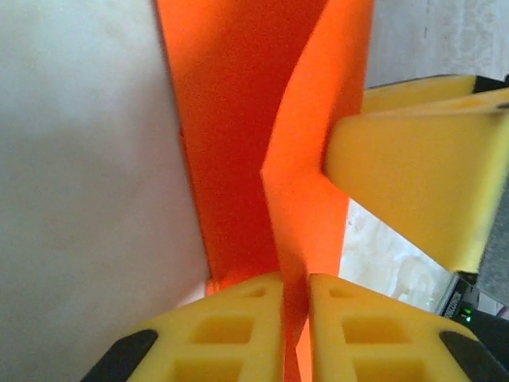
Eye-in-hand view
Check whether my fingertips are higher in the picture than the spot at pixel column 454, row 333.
yes
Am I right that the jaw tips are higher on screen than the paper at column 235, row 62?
no
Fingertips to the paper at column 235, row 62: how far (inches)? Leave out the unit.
2.3
